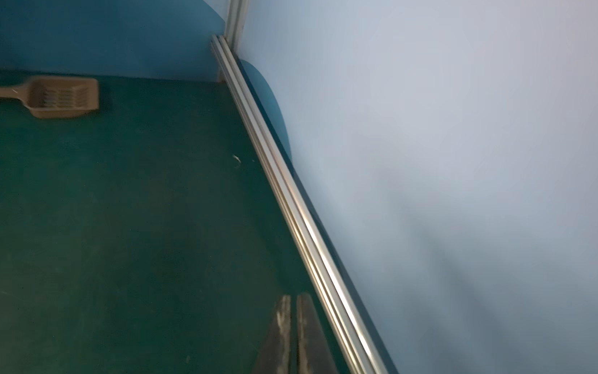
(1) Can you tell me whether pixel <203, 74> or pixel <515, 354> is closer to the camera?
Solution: Pixel <515, 354>, I think.
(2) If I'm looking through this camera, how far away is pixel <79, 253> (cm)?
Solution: Close to 32.5 cm.
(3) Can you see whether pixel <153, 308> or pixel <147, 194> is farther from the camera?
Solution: That's pixel <147, 194>.
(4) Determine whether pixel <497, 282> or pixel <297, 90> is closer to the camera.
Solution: Pretty sure it's pixel <497, 282>.
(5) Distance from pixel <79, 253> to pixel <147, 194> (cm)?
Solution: Estimated: 11.8 cm.
